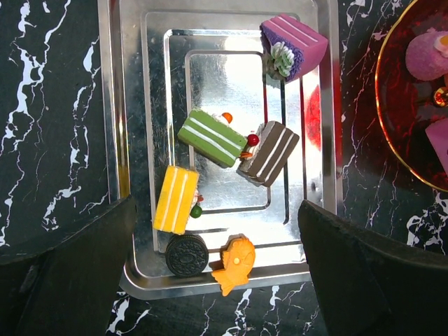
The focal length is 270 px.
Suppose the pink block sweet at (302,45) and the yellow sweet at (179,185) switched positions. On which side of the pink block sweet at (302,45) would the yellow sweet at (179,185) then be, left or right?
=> right
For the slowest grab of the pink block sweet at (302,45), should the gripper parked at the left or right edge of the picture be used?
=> left
